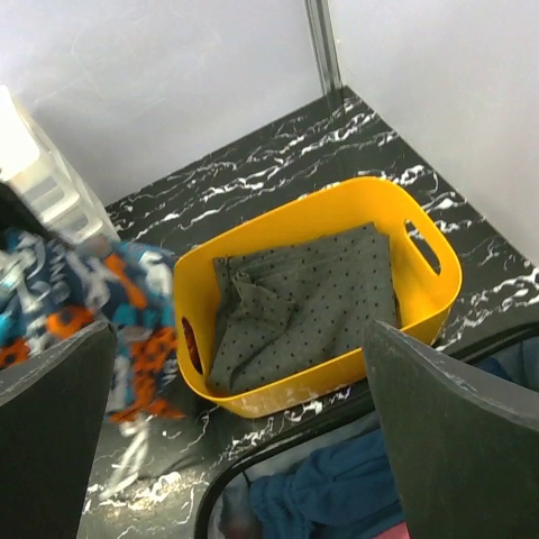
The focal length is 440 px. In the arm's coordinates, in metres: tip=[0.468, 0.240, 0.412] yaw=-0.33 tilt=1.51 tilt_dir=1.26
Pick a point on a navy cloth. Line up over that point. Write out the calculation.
Navy cloth: at (341, 493)
Spot straight below the gripper: (328, 484)
Error right in the image ≈ 0.010 m
Error up in the image ≈ -0.006 m
Image right, in the arm's axes = (cos(yaw), sin(yaw)) = (cos(-0.33), sin(-0.33)) = (0.946, -0.324)
Image up, in the arm's axes = (-sin(yaw), cos(yaw)) = (0.324, 0.946)
Move = error right × image right + error up × image up = 0.010 × (0.946, -0.324) + (-0.006) × (0.324, 0.946) = (0.008, -0.009) m
New position = tip + move = (0.468, 0.240) + (0.008, -0.009) = (0.476, 0.231) m
Distance to move = √(0.008² + (-0.009)²) = 0.012 m
Lined up before the move (within 0.02 m)? 0.012 < 0.02, so yes
